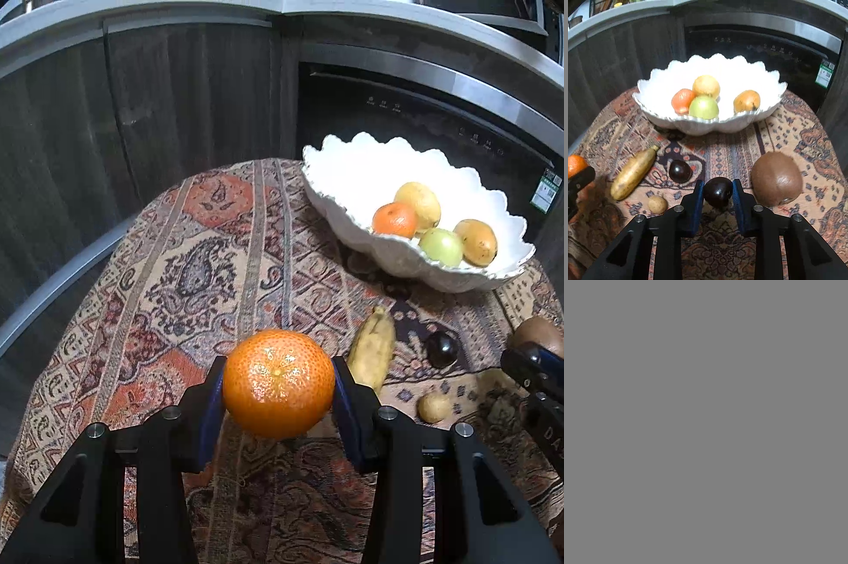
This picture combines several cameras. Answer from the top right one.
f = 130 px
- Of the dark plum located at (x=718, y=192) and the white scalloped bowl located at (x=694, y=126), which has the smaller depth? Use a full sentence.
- Comparing the dark plum located at (x=718, y=192) and the white scalloped bowl located at (x=694, y=126), the smaller distance from the camera belongs to the dark plum.
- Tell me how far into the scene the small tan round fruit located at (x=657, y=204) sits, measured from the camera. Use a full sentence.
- The distance from the camera to the small tan round fruit located at (x=657, y=204) is 12.6 centimeters.
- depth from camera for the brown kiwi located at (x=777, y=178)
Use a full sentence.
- The depth of the brown kiwi located at (x=777, y=178) is 11.0 centimeters.
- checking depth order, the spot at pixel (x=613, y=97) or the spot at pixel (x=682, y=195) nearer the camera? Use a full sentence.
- Between the spot at pixel (x=613, y=97) and the spot at pixel (x=682, y=195), the one that comes first in depth is the spot at pixel (x=682, y=195).
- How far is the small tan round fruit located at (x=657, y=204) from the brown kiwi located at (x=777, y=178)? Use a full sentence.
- The straight-line distance between the small tan round fruit located at (x=657, y=204) and the brown kiwi located at (x=777, y=178) is 12.7 centimeters.
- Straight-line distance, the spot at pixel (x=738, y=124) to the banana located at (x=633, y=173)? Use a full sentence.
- The distance separating the spot at pixel (x=738, y=124) and the banana located at (x=633, y=173) is roughly 14.7 centimeters.
